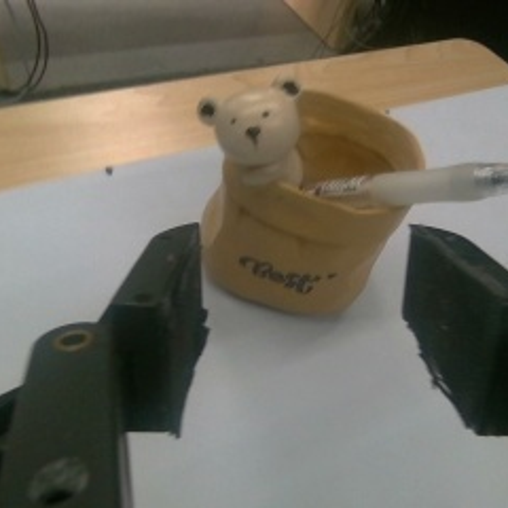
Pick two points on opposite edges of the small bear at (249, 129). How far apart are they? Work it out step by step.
Physical span ≈ 3.1 cm
Edges: (248, 92), (251, 186)
Span in pixels = √((251 − 248)² + (186 − 92)²) = 94 px
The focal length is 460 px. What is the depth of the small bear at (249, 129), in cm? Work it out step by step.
Distance = focal length × physical span / span in pixels = 460 × 3.1 / 94 = 15.2 cm
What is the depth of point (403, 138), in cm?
19.2
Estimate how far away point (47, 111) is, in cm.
31.5
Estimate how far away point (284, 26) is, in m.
1.59
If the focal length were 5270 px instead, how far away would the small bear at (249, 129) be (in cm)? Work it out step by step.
Distance = focal length × physical span / span in pixels = 5270 × 3.1 / 94 = 173.8 cm
